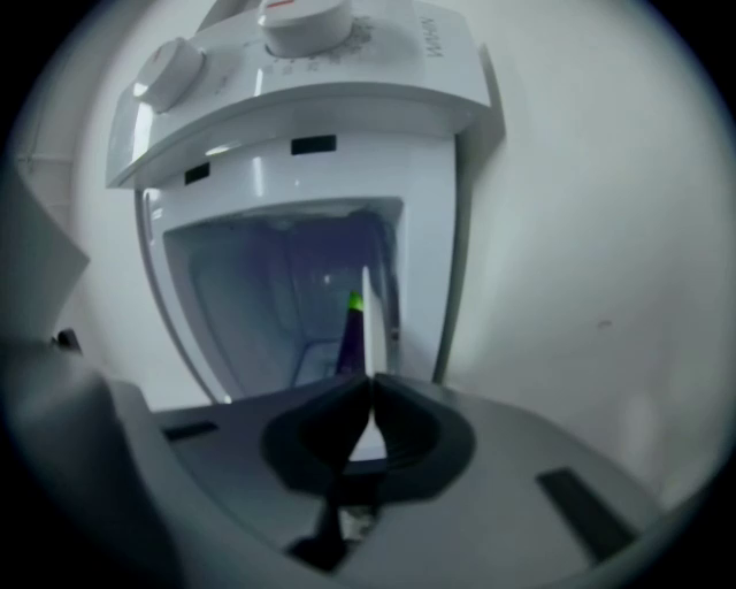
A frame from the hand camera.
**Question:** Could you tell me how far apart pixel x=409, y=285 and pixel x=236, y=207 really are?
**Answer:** Somewhere around 11.7 centimetres.

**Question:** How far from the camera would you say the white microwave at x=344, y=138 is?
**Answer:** I'd estimate 7.4 centimetres.

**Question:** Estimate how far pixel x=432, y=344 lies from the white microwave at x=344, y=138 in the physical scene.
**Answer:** approx 14.8 centimetres

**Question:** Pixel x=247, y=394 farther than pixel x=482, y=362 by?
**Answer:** Roughly 7.5 centimetres.

